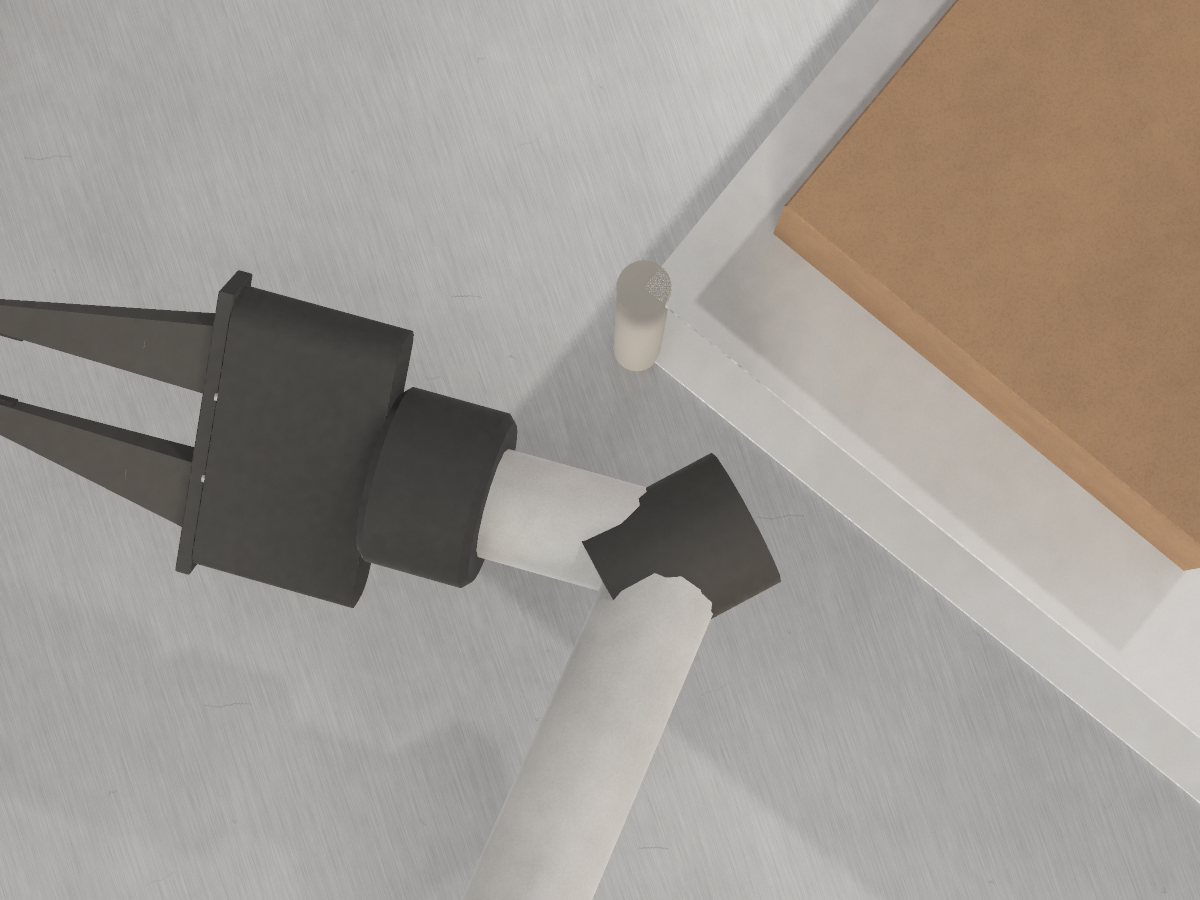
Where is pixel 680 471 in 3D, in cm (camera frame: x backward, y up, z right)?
(-104.5, -0.8, 2.9)

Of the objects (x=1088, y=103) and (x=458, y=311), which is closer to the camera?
(x=1088, y=103)

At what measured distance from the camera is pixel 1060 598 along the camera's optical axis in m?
1.080

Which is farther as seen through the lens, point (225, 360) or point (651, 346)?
point (651, 346)

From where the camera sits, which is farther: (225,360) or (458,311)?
(458,311)

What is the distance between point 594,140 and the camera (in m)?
1.296

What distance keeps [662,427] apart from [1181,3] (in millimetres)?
346

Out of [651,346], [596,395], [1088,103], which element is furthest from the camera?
[596,395]

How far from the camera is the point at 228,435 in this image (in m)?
1.051

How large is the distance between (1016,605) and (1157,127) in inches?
12.08

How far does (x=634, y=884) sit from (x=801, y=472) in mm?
197

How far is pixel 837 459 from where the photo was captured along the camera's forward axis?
1278 mm

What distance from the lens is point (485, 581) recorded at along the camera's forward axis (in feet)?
4.199

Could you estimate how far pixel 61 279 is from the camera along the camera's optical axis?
1.290 m

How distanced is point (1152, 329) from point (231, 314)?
1.080ft

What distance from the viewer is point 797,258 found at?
1.090 m

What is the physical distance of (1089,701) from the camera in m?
1.270

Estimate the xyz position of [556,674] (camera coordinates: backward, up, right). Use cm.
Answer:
(-127.7, -10.0, -1.9)

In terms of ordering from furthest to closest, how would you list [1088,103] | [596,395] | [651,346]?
[596,395]
[651,346]
[1088,103]

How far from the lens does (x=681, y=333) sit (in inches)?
50.51

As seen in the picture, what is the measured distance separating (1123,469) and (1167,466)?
0.016 m

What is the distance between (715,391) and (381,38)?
220mm

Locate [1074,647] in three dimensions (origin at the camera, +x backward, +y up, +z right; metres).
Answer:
(-1.272, -0.087, 0.210)
